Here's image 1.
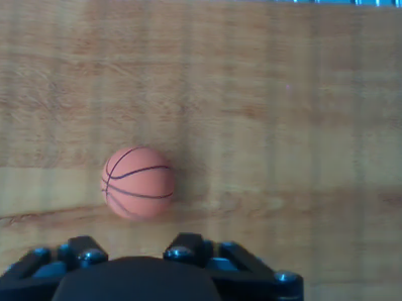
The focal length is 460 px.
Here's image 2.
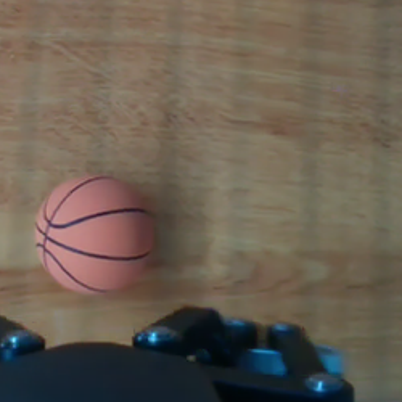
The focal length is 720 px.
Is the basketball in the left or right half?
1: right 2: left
2
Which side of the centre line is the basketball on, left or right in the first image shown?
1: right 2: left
2
